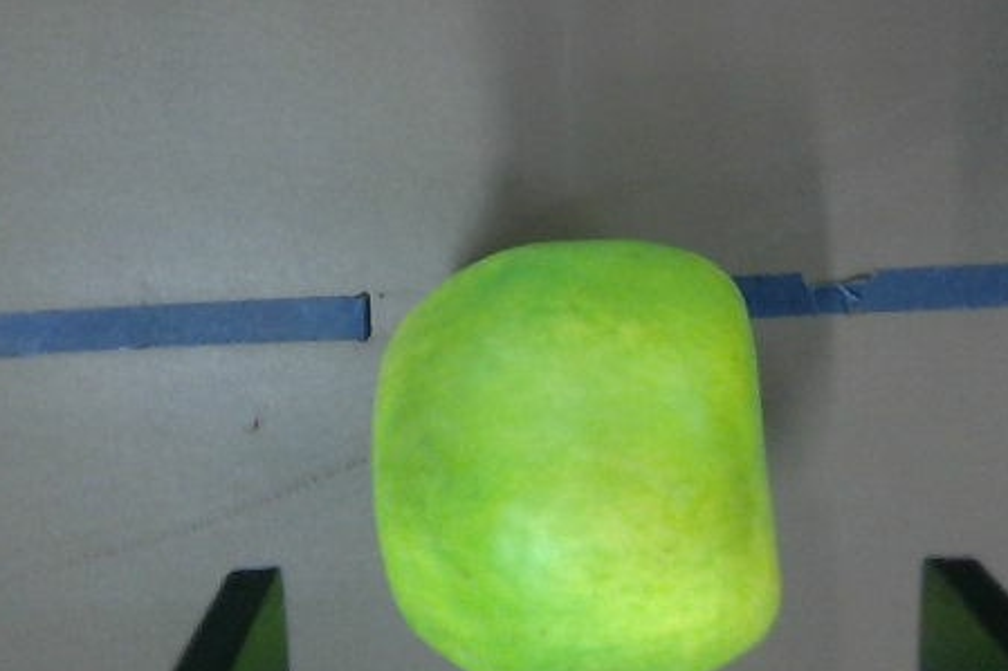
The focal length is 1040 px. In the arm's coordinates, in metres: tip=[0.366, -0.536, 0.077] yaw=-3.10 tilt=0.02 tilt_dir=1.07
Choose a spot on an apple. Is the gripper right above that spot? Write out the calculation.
Apple: at (575, 512)
Where the gripper would land: (594, 577)
Offset right in the image ≈ -0.003 m
Offset up in the image ≈ 0.010 m
Image right, in the arm's axes = (cos(yaw), sin(yaw)) = (cos(-3.10), sin(-3.10)) = (-0.999, -0.042)
Image up, in the arm's axes = (-sin(yaw), cos(yaw)) = (0.042, -0.999)
Move = offset right · image right + offset up · image up = -0.003 · (-0.999, -0.042) + 0.010 · (0.042, -0.999) = (0.003, -0.010) m
New position = tip + move = (0.366, -0.536) + (0.003, -0.010) = (0.369, -0.546) m
Length of the move = √(0.003² + (-0.010)²) = 0.010 m
Lined up (within 0.02 m)? 0.010 < 0.02, so yes
